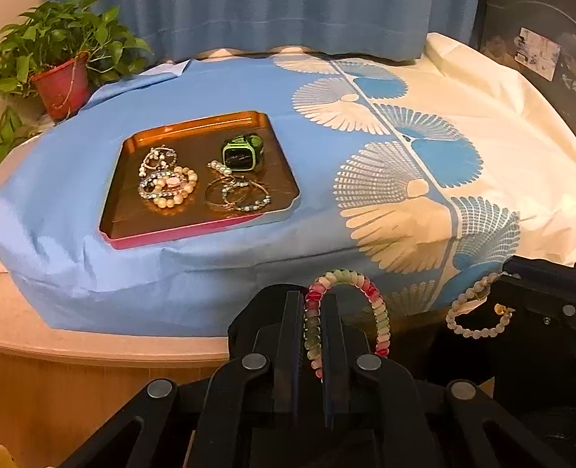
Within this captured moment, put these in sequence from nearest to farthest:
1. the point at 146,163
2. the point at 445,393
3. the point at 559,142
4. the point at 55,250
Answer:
the point at 445,393 < the point at 55,250 < the point at 146,163 < the point at 559,142

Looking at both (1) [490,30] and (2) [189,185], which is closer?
(2) [189,185]

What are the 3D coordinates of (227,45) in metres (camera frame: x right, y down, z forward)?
(-0.182, -0.529, 0.739)

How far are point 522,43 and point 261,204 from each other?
83.8 centimetres

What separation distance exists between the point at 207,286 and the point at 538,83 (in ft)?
2.901

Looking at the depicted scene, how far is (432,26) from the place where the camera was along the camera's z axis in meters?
0.689

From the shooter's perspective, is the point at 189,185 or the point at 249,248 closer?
the point at 249,248

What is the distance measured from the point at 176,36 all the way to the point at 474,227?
792 millimetres

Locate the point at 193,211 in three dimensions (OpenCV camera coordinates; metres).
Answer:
(-0.115, -0.027, 0.359)

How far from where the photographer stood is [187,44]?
0.676 meters

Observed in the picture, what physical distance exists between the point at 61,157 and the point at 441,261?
2.013 feet

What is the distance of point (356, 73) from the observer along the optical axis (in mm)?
684

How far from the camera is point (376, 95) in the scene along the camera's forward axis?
23.43 inches

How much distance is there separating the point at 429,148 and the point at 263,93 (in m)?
0.345

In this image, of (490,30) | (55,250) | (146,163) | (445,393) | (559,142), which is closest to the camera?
(445,393)

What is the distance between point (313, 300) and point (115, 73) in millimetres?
792

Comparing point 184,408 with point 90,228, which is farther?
point 90,228

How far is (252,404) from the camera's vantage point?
0.072m

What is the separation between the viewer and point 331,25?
664 millimetres

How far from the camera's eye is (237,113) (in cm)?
49.0

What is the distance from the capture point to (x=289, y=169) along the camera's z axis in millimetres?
387

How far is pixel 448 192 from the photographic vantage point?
1.268 ft

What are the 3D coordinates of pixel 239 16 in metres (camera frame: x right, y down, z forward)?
(-0.142, -0.578, 0.665)
